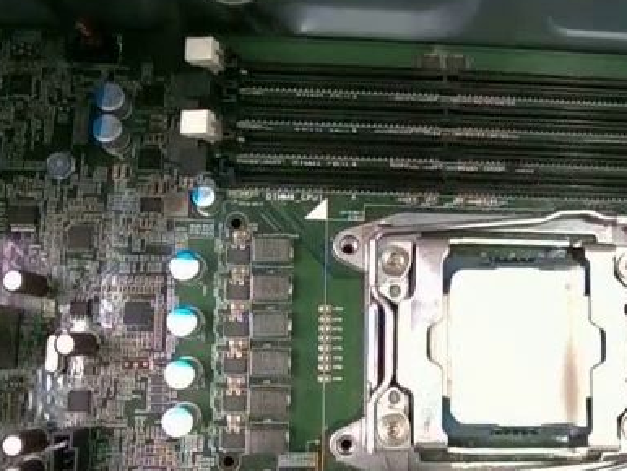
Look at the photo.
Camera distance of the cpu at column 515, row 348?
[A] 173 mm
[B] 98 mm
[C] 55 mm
[A] 173 mm
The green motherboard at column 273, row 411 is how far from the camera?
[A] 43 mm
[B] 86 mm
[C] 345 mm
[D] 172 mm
[D] 172 mm
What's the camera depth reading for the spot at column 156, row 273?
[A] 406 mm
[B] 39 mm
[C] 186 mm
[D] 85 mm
[C] 186 mm
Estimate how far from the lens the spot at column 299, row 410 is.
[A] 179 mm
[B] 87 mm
[A] 179 mm
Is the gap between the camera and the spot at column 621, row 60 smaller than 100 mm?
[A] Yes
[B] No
[B] No
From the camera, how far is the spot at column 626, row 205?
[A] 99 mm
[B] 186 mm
[B] 186 mm
